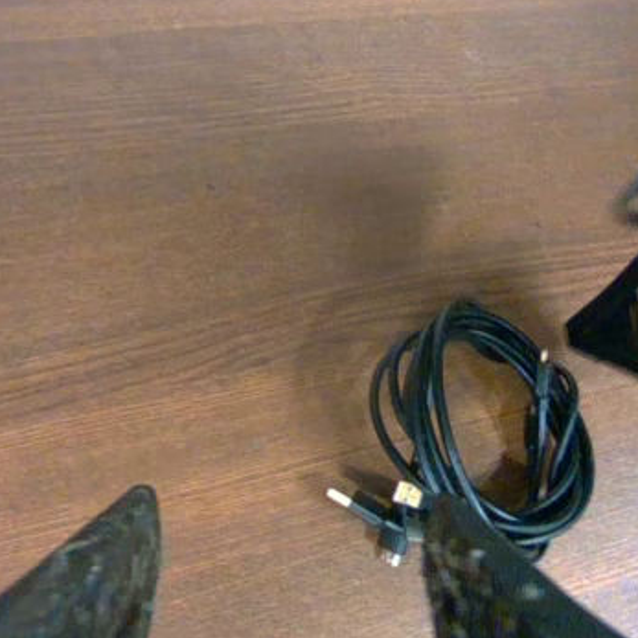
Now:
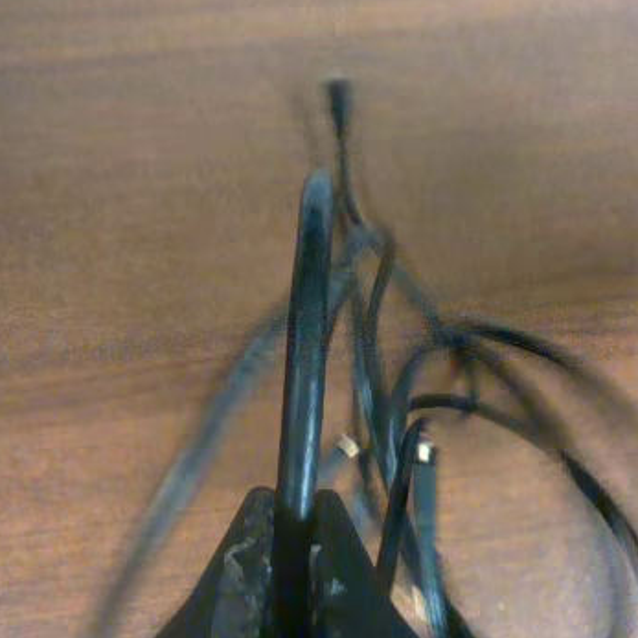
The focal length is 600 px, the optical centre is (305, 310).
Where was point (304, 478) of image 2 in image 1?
moved
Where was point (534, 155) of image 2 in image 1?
[374, 149]
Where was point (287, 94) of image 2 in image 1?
[128, 91]
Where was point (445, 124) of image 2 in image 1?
[289, 120]
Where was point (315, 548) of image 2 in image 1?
on the gripper
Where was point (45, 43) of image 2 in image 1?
out of view
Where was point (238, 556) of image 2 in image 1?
on the gripper
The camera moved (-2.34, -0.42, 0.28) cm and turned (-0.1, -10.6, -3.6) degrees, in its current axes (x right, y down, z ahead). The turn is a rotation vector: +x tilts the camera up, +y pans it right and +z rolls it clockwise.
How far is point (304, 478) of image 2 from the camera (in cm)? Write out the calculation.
Match in image 1: it moved, so can't triangulate
Depth by eye ≈ 8.0 cm
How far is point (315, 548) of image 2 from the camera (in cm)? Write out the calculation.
Match in image 1: it moves with the camera, so can't triangulate
Depth by eye ≈ 7.3 cm
